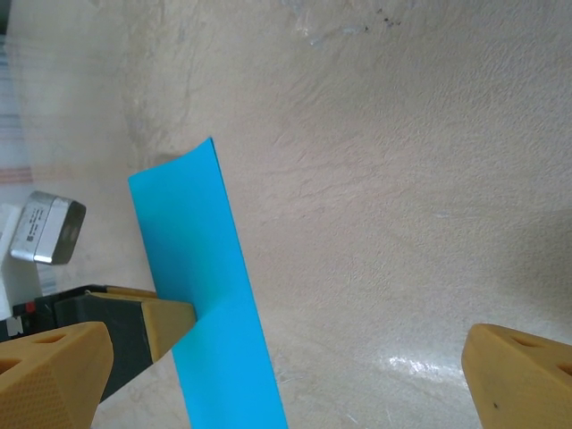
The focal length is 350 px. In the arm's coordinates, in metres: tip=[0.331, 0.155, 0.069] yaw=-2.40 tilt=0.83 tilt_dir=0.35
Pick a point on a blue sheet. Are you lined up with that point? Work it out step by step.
Blue sheet: pixel (223, 365)
Where the gripper would land, going straight down: (396, 281)
Error right in the image ≈ -0.122 m
Error up in the image ≈ -0.095 m
Image right, in the arm's axes = (cos(yaw), sin(yaw)) = (cos(-2.40), sin(-2.40)) = (-0.737, -0.675)
Image up, in the arm's axes = (-sin(yaw), cos(yaw)) = (0.675, -0.737)
Move = error right * image right + error up * image up = -0.122 * (-0.737, -0.675) + (-0.095) * (0.675, -0.737) = (0.026, 0.152) m
Target = tip + move = (0.331, 0.155) + (0.026, 0.152) = (0.357, 0.307) m
Length of the move = sqrt(0.026^2 + 0.152^2) = 0.154 m
Lined up (within 0.02 m)? 0.154 >= 0.02, so no
